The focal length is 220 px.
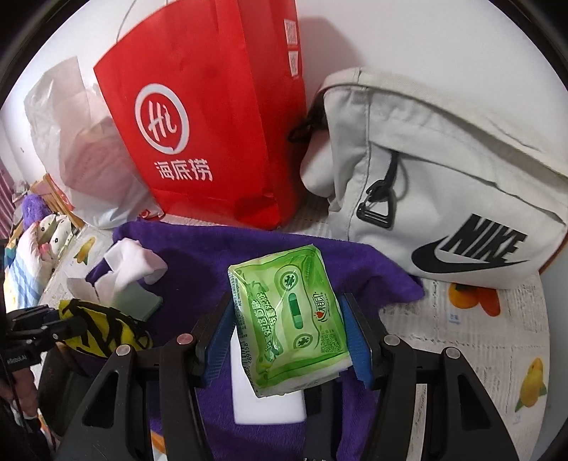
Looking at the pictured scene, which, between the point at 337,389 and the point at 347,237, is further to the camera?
the point at 347,237

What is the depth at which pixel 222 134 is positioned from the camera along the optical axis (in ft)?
0.556

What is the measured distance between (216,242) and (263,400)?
0.166 m

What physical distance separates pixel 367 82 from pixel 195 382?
0.633 ft

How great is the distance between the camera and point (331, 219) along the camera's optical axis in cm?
22.4

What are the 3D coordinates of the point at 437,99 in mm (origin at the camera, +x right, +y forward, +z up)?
(106, 103, 100)

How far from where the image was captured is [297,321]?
0.099 metres

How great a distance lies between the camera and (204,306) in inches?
8.09

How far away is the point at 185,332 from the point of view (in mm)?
188

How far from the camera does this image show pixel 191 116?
0.160m

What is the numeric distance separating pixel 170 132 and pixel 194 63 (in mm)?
81

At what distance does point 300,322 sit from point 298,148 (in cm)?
18.9

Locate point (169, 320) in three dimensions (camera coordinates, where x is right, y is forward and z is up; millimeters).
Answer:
(-126, 196, -84)

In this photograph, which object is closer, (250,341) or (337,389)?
(250,341)

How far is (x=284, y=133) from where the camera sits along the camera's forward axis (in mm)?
193

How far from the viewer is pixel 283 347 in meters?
0.094

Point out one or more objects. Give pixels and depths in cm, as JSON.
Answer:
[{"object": "green tissue pack", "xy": [289, 319], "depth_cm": 9.9}, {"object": "white sponge block", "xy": [268, 404], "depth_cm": 11.4}]

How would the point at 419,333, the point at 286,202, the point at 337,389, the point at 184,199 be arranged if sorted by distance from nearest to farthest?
1. the point at 337,389
2. the point at 419,333
3. the point at 286,202
4. the point at 184,199
